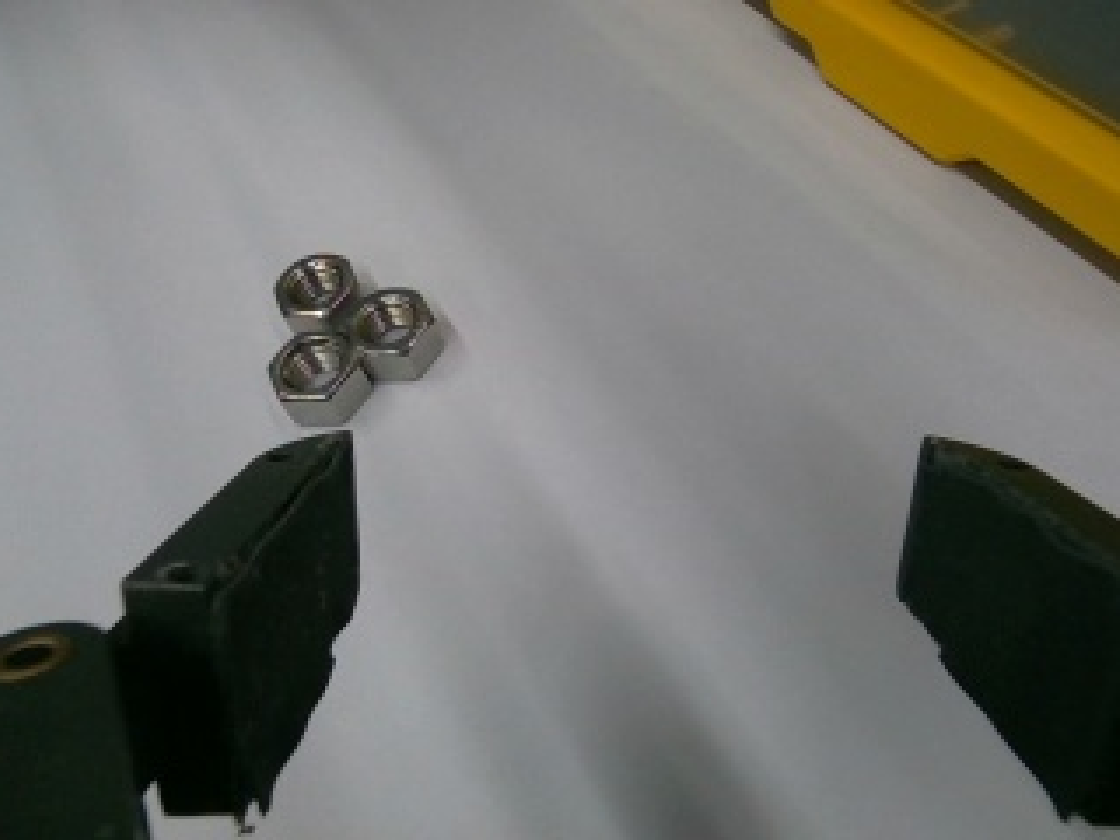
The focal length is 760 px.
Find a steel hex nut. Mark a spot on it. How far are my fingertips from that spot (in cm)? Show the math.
Where the fingertips would meet: at (616, 465), depth: about 11.2 cm
Steel hex nut: at (316, 288), depth: about 20.4 cm
Forward = object depth - fingertip depth = 20.4 - 11.2 = 9.2 cm
Right of the fingertips: about -7.3 cm
Down from the fingertips: about -4.2 cm
Total distance = sqrt(forward^2 + right^2 + down^2) = sqrt(9.2^2 + (-7.3)^2 + (-4.2)^2) = 12.5 cm
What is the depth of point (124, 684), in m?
0.061
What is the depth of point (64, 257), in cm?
23.1
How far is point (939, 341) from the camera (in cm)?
18.5
